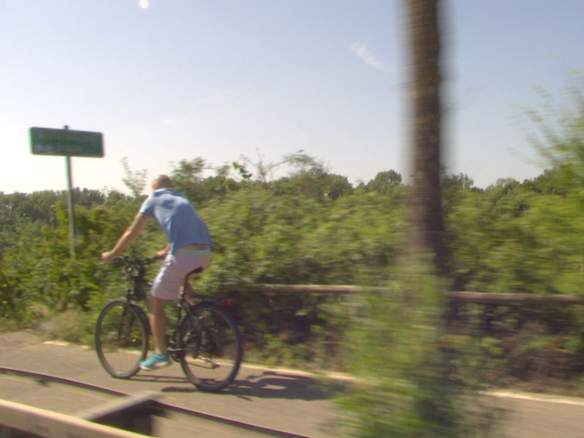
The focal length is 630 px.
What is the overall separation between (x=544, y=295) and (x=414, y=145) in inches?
116

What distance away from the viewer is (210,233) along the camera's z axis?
5322 millimetres

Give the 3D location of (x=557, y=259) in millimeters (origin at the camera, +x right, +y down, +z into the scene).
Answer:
(2665, 393, 6100)

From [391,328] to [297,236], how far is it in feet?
6.34

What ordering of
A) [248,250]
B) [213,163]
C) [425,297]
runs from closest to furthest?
[425,297], [248,250], [213,163]

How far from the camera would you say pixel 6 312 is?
10.3m

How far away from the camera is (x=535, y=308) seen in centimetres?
516

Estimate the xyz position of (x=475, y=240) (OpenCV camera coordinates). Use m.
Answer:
(1.91, 0.22, 6.43)

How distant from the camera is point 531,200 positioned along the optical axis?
6.29 meters

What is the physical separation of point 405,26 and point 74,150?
733 cm

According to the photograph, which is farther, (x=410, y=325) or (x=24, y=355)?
(x=24, y=355)

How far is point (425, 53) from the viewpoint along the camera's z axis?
2359mm

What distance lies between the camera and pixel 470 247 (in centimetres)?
559

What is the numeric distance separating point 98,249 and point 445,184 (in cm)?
701

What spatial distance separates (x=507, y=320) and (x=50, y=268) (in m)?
6.03

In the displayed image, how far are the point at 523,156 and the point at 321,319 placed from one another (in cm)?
282

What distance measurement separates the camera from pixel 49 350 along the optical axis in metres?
7.28

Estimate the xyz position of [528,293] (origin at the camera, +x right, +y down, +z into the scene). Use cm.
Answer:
(202, 61, 521)

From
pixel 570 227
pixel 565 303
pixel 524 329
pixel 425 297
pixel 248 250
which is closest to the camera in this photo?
pixel 425 297

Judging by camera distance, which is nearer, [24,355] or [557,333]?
[557,333]

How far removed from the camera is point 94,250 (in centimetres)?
863

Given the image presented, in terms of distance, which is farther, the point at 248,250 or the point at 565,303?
the point at 248,250

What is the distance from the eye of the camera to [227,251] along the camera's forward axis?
5383 millimetres
